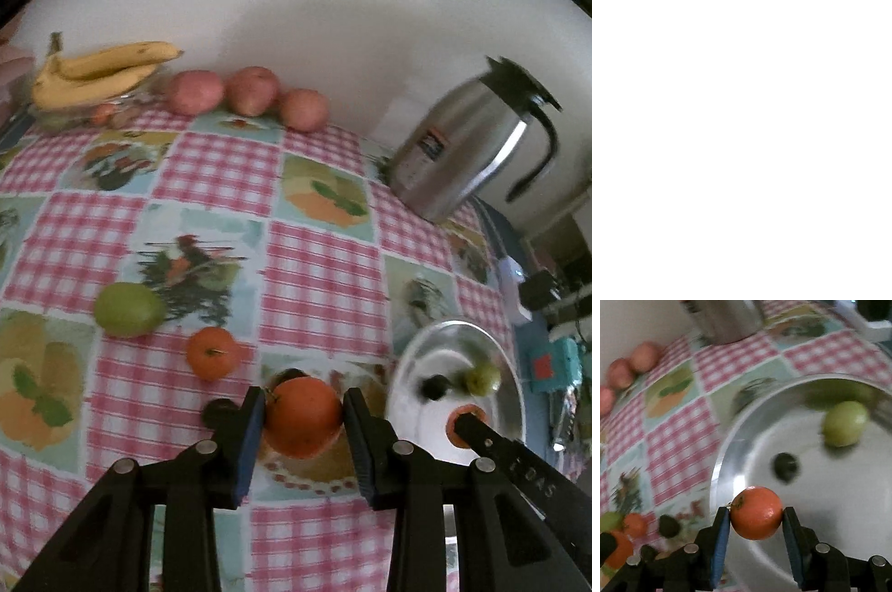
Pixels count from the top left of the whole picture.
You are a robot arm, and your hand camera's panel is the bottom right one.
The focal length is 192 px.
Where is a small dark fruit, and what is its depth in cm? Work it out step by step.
Pixel: (785, 466)
Edges: (773, 459), (798, 474)
Size in the image = sqrt((798 - 773)**2 + (474 - 459)**2) = 29 px
Physical size ~ 2.9 cm
Distance from the camera = focal length * physical size / size in the image = 192 * 2.9 / 29 = 19.2 cm
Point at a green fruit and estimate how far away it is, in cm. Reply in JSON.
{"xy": [845, 424], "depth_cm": 15.4}
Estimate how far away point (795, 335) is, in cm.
24.8
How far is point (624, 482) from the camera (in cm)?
27.2
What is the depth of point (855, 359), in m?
0.206
